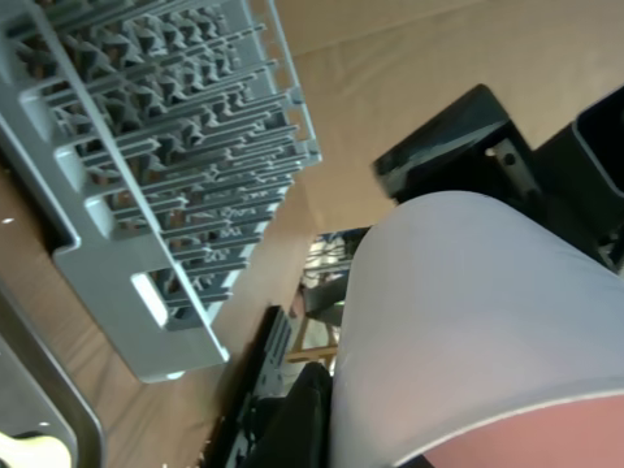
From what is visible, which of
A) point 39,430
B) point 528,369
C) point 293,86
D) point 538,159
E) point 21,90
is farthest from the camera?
point 293,86

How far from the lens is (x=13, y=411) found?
0.981 feet

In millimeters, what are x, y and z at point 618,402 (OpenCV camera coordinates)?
(61, 33, 80)

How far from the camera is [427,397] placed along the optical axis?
2.34 inches

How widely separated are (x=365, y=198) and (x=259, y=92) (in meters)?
0.38

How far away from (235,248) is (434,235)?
0.49 m

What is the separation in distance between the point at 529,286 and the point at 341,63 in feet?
2.71

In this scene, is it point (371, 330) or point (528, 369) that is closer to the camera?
point (528, 369)

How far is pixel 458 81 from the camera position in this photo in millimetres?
794

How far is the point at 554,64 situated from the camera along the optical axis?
2.432 ft

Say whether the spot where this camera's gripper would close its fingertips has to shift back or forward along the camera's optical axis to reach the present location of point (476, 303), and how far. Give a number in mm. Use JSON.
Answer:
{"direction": "back", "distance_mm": 24}

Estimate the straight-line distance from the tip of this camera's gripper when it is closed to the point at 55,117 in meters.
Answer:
0.30

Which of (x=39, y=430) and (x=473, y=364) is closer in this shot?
(x=473, y=364)

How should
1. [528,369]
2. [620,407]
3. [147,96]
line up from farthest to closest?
1. [147,96]
2. [620,407]
3. [528,369]

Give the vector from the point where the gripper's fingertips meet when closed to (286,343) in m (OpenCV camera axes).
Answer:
(-0.045, 0.149, 0.611)

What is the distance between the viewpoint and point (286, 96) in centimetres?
68.8

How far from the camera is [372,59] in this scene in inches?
31.74

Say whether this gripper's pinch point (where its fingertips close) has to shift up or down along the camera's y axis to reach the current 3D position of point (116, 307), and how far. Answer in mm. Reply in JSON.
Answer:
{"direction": "down", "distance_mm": 29}

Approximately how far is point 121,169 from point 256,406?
378mm

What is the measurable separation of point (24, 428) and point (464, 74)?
0.82 metres

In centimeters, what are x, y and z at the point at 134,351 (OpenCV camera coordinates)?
(-16.3, 10.8, 39.4)

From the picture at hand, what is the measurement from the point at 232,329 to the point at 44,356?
0.961 ft

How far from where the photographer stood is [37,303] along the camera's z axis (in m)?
0.33

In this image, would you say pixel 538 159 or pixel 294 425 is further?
pixel 538 159

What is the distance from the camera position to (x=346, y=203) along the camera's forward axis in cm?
99.1

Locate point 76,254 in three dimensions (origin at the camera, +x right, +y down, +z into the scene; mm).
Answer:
(-187, 16, 342)

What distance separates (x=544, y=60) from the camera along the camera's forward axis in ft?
2.44
